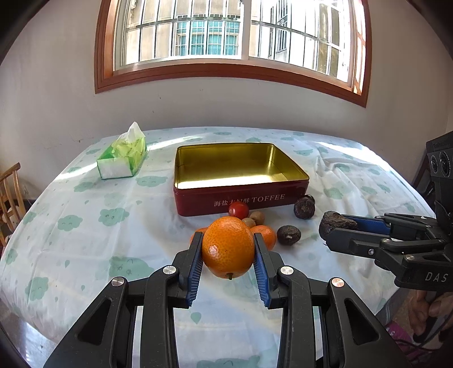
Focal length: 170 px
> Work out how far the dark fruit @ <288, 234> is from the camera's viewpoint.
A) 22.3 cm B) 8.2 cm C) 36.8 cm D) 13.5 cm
A
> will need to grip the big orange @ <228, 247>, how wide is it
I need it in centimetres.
3.2 cm
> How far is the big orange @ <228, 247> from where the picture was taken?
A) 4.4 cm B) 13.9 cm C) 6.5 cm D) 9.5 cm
D
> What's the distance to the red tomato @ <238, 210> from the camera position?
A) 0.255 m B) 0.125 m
A
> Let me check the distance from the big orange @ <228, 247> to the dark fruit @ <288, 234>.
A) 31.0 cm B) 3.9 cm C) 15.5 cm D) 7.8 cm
C
